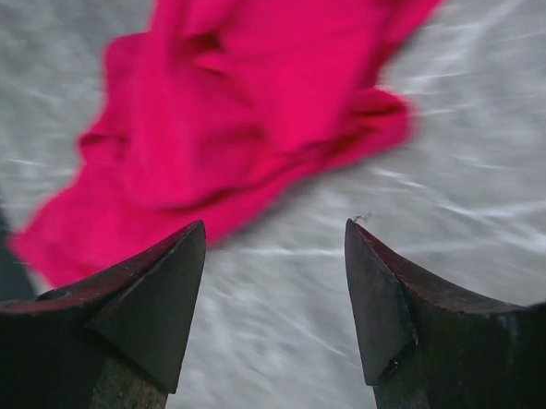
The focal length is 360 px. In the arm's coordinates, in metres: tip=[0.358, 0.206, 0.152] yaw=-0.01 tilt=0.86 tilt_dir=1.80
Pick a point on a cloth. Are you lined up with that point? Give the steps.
Cloth: at (245, 95)
Where the gripper would land if lowered vertically: (328, 200)
Error right in the picture ≈ -0.047 m
Error up in the picture ≈ 0.074 m
Picture right, in the arm's axes = (cos(yaw), sin(yaw)) = (cos(-0.01), sin(-0.01)) = (1.000, -0.010)
Picture up, in the arm's axes = (-sin(yaw), cos(yaw)) = (0.010, 1.000)
Move = error right × picture right + error up × picture up = -0.047 × (1.000, -0.010) + 0.074 × (0.010, 1.000) = (-0.046, 0.074) m
Target = tip + move = (0.358, 0.206) + (-0.046, 0.074) = (0.312, 0.280) m
Distance to move = √((-0.046)² + 0.074²) = 0.087 m
Lined up (within 0.02 m)? 0.087 ≥ 0.02, so no
